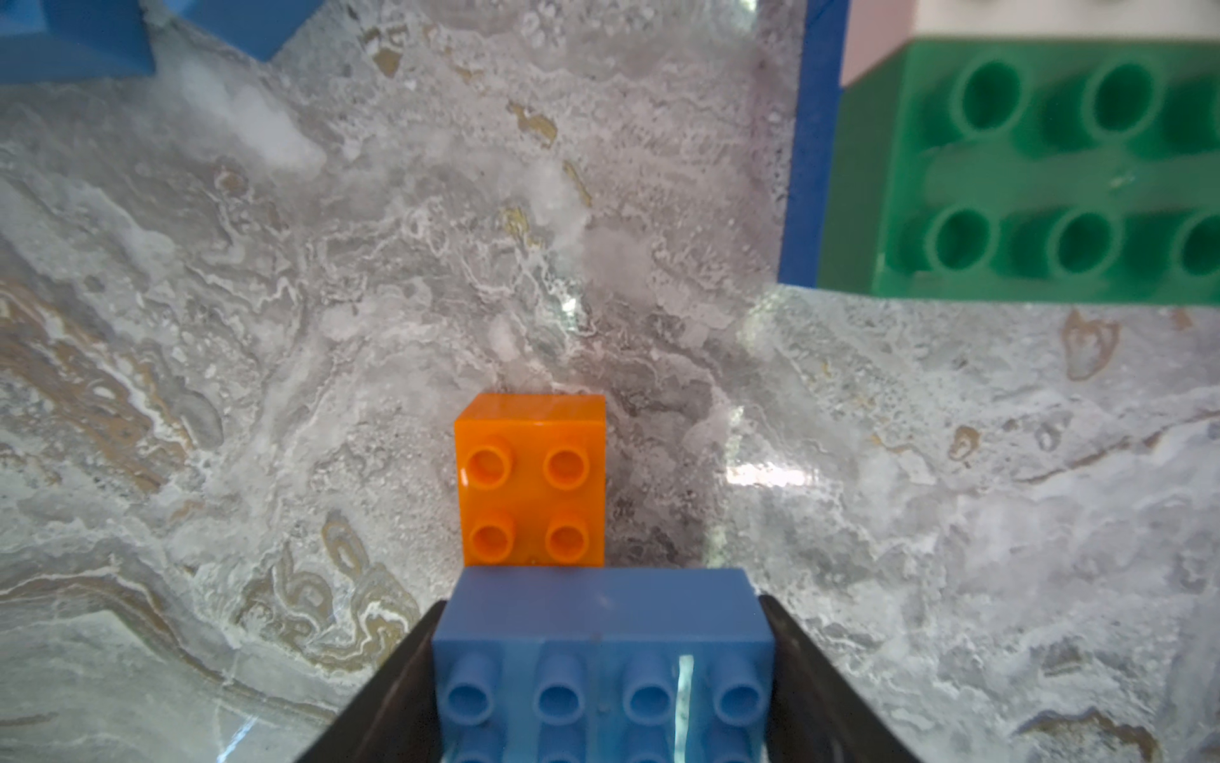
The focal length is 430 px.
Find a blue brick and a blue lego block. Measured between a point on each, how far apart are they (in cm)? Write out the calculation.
Blue brick: pixel (256, 25), depth ≈ 8.4 cm
Blue lego block: pixel (591, 663), depth ≈ 7.7 cm
Difference in the image plane ≈ 13.1 cm
Depth difference = 8.4 - 7.7 = 0.7 cm
Total distance = sqrt(difference in the image plane^2 + depth difference^2) = sqrt(13.1^2 + 0.7^2) = 13.1 cm
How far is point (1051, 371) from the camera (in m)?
0.10
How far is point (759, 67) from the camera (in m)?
0.09
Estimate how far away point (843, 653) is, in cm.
12.4
